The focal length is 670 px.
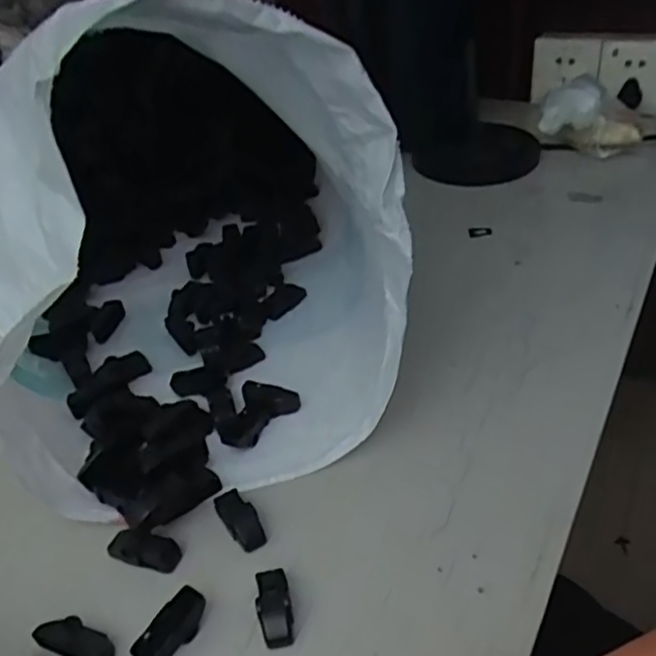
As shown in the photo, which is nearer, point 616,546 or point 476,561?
point 476,561

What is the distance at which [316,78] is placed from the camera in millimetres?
411

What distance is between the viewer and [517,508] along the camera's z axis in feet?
1.363

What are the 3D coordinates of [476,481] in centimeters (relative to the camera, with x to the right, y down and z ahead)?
(9.8, 10.1, 43.2)

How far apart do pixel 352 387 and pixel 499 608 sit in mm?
184

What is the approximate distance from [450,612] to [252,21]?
32.8 cm

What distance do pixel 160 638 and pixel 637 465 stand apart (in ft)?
2.926

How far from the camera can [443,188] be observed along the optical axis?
2.542ft

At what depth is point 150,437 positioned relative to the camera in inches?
19.02

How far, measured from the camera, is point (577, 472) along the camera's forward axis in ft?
1.419

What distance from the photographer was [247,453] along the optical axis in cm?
48.2

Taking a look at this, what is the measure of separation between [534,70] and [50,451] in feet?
2.701

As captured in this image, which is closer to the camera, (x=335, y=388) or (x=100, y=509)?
(x=100, y=509)

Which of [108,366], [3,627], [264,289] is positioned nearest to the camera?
[3,627]

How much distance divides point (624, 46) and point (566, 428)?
0.641 meters

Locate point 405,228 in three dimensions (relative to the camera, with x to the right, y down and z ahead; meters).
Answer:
(0.045, -0.057, 0.398)

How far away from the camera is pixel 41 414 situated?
0.497 metres

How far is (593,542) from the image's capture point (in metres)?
1.005

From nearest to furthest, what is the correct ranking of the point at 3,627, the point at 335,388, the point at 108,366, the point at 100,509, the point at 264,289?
the point at 3,627 < the point at 100,509 < the point at 335,388 < the point at 108,366 < the point at 264,289

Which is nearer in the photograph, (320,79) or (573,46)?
(320,79)

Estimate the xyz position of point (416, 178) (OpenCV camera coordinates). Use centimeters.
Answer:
(10.2, -17.0, 79.7)

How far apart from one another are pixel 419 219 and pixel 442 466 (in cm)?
32.3

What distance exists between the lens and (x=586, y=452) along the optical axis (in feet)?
1.458
